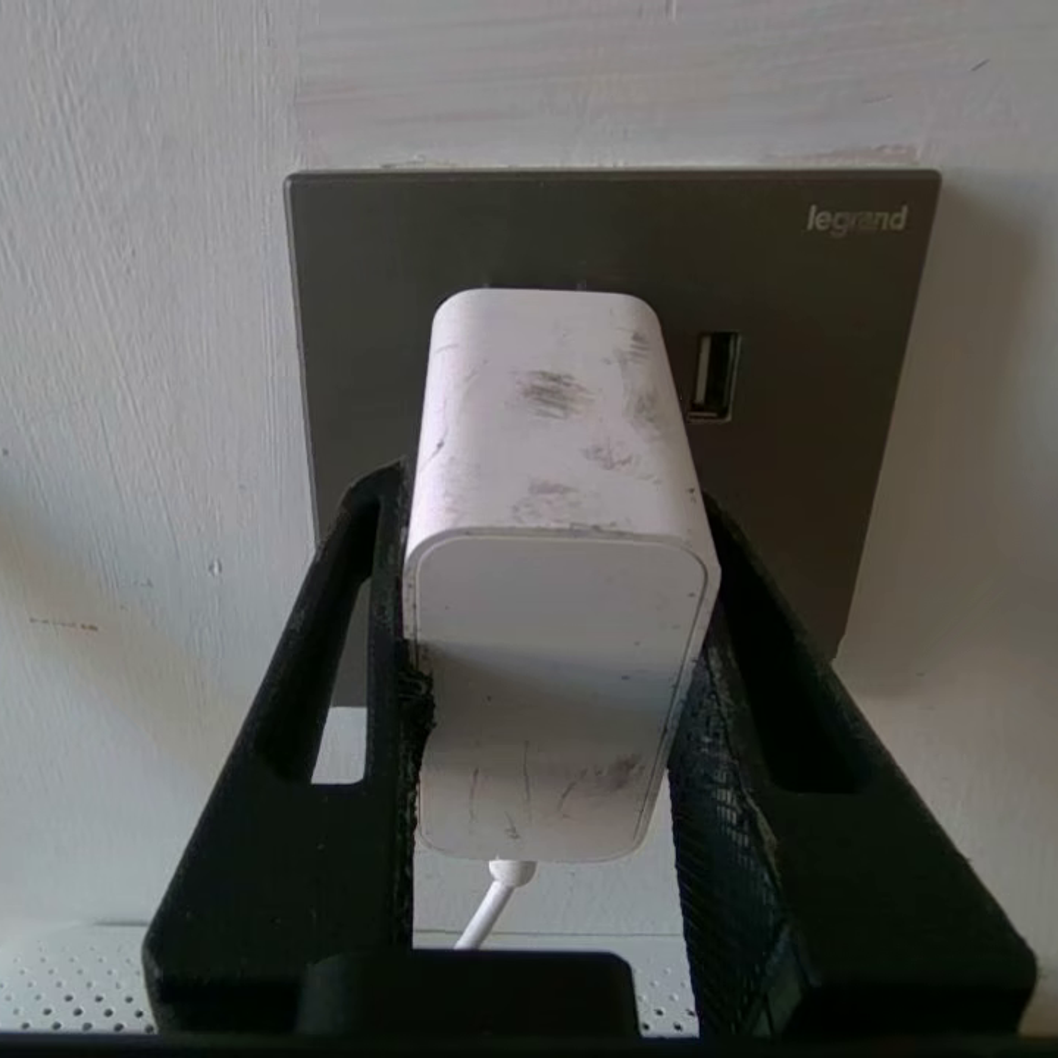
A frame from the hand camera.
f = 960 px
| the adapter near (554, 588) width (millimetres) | 29 |
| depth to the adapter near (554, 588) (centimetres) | 8.9 |
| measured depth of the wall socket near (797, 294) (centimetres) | 12.7 |
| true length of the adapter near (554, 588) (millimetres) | 69 |
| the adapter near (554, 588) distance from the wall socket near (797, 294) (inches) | 2.5 |
